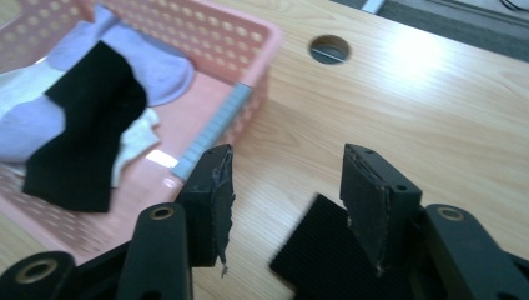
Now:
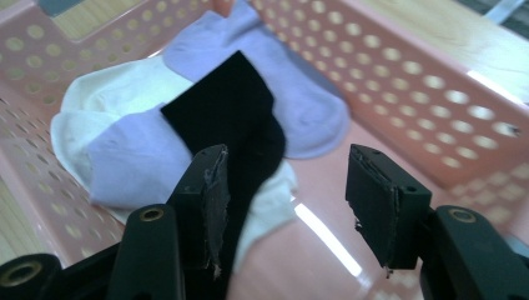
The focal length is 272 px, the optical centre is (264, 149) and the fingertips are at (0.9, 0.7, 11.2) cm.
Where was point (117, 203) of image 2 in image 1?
[11, 158]
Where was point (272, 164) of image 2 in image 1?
[137, 111]
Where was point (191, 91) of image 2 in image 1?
[66, 77]
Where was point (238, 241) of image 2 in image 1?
[113, 164]
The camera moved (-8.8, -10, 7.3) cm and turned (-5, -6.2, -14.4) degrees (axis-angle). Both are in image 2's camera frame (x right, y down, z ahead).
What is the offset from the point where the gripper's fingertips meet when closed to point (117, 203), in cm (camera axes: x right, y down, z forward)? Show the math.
Match in image 1: (11, 158)
Lens distortion: small
Without the rotation = (11, 158) rotated by (5, 6.2, 14.4) degrees = (67, 80)
Shift in y = 80 − 203 = -123 px
Pixels from centre = 80 − 149 = -69 px
Depth = (focal length × move down − pixels from centre × move ahead) / shift = (272 × (-10) − (-69) × 7.3) / (-123) = (-2720 − (-503.7)) / (-123) = -2216.3 / (-123) = 18.0 cm
Right of the camera = (x − centre x) × depth / focal length = (117 − 264) × 18.0 / 272 = -9.7 cm
Down from the camera = (y − centre y) × depth / focal length = (203 − 149) × 18.0 / 272 = 3.6 cm
Offset = (right, down, depth) − fingertips = (-9.7, 3.6, 18.0) − (0.9, 0.7, 11.2) = (-10.6, 2.9, 6.8) cm
Between the fingers? no
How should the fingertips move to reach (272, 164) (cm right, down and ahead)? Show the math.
Match in image 1: (137, 111)
Lens distortion: small
Without the rotation = (137, 111) rotated by (5, 6.2, 14.4) degrees = (185, 62)
Shift in y = 62 − 164 = -102 px
Pixels from centre = 62 − 149 = -87 px
Depth = (focal length × move down − pixels from centre × move ahead) / shift = (272 × (-10) − (-87) × 7.3) / (-102) = (-2720 − (-635.1)) / (-102) = -2084.9 / (-102) = 20.4 cm
Right of the camera = (x − centre x) × depth / focal length = (272 − 264) × 20.4 / 272 = 0.6 cm
Down from the camera = (y − centre y) × depth / focal length = (164 − 149) × 20.4 / 272 = 1.1 cm
Offset = (right, down, depth) − fingertips = (0.6, 1.1, 20.4) − (0.9, 0.7, 11.2) = (-0.3, 0.4, 9.2) cm
Between the fingers? no
